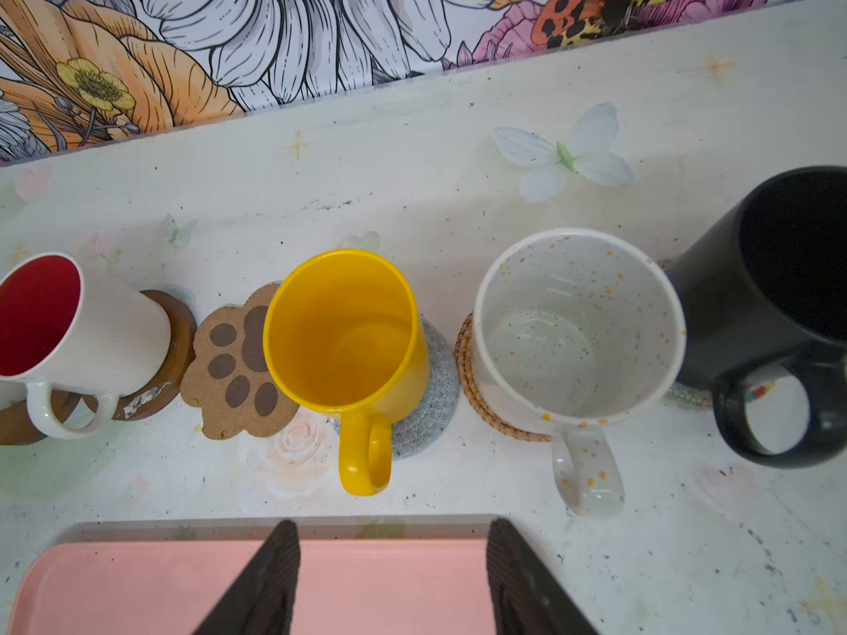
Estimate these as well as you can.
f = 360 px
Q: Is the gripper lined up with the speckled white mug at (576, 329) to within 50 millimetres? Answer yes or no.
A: No
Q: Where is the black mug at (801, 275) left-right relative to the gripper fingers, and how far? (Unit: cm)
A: Probably 23.3 centimetres to the right.
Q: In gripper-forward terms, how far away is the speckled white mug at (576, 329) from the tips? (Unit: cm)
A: 15.8 centimetres more.
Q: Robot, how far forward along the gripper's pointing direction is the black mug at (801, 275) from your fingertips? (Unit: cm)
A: Estimated 13.0 centimetres.
